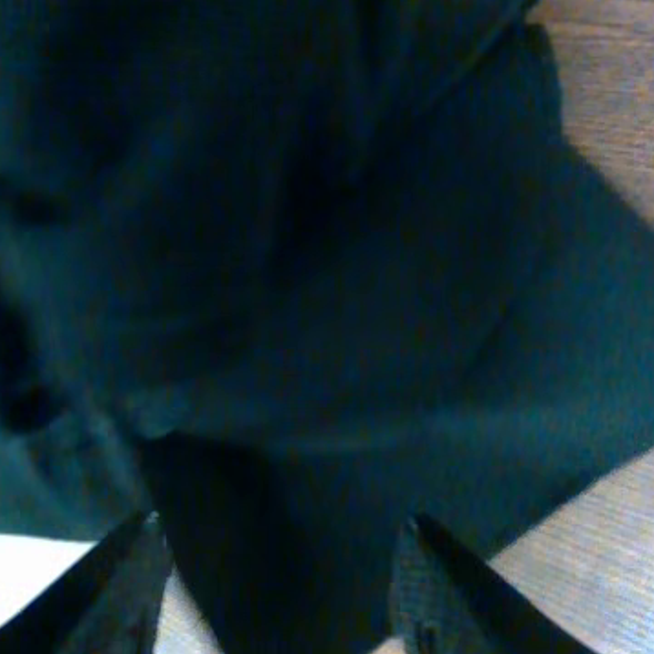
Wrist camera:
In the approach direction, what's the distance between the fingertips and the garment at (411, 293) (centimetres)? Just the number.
6.1

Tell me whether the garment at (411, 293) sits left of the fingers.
No.

